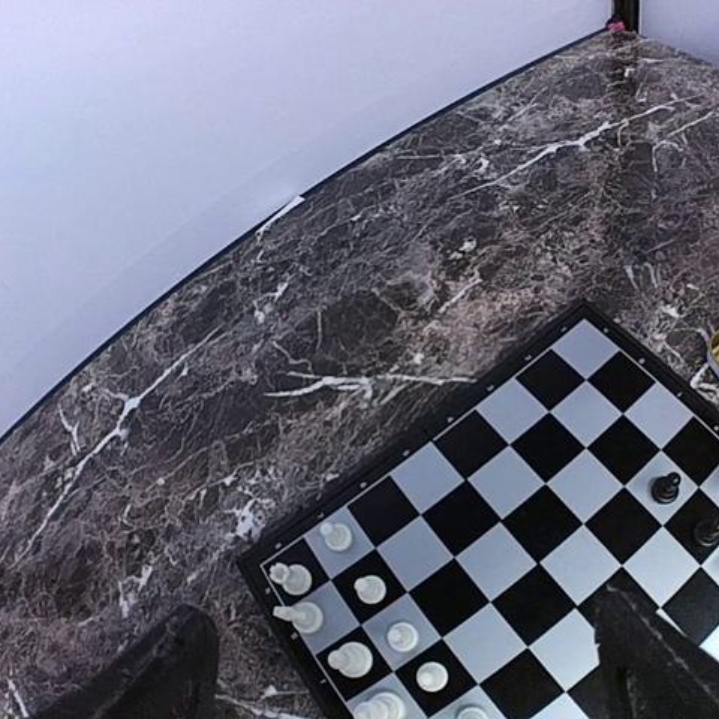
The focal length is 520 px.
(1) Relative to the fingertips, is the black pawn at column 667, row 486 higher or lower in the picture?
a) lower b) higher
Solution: b
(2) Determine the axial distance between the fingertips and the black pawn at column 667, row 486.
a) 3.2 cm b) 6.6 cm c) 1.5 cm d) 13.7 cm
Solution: d
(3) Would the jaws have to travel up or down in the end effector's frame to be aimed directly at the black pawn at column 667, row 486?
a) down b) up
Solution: a
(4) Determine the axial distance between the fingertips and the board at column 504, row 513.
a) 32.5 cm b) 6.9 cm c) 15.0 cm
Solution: c
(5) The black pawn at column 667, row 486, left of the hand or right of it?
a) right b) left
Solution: a
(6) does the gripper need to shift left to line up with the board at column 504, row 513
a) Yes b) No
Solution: b
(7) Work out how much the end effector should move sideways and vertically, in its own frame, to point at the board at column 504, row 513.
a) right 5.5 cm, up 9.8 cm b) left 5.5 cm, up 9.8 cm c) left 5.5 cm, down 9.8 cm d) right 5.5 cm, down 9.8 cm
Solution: d
